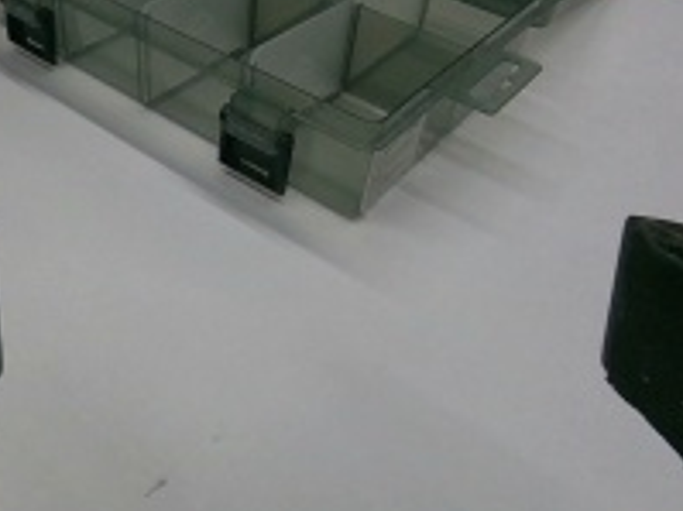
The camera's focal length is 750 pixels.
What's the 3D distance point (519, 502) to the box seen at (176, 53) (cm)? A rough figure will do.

They're about 17 centimetres apart.

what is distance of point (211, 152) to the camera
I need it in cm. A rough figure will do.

26 centimetres.

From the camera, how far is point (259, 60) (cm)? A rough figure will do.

About 24 centimetres.

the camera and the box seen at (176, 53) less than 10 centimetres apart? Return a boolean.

false

